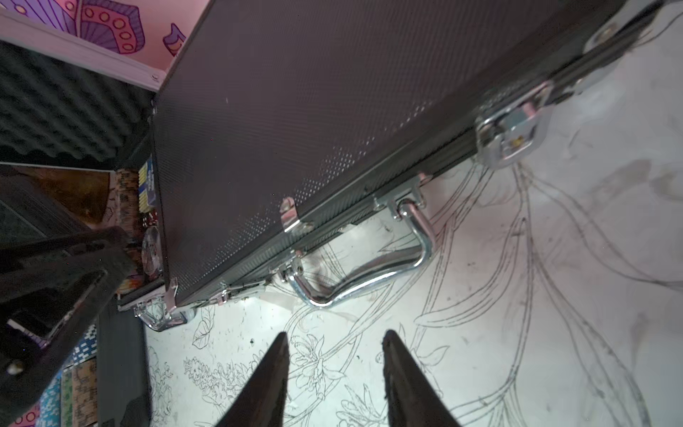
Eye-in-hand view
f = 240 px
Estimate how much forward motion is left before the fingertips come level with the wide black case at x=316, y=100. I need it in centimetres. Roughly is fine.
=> 7 cm
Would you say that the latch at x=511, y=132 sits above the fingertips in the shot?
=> yes
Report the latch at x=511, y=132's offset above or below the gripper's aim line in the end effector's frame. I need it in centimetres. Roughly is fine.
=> 7 cm up
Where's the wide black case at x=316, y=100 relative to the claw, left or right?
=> left
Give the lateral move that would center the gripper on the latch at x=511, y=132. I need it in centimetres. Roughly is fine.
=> 7 cm right
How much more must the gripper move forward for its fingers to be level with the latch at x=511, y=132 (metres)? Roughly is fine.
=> 0.04 m
